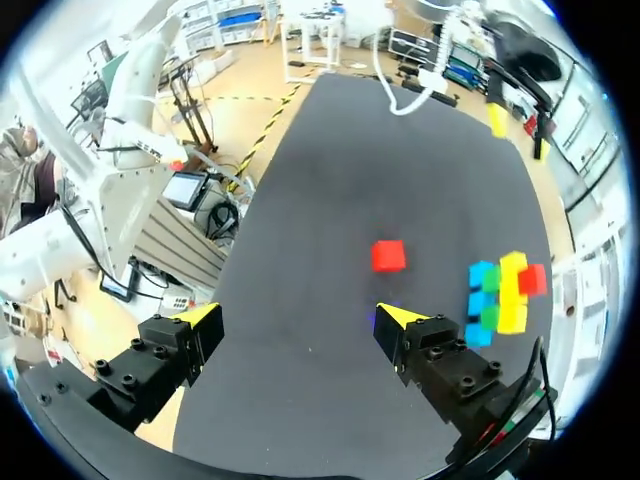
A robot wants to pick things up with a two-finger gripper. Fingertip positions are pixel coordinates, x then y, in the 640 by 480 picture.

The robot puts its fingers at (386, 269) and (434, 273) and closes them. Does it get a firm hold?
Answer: No

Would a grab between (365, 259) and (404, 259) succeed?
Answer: Yes

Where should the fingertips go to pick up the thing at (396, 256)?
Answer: [[363, 255], [405, 258]]

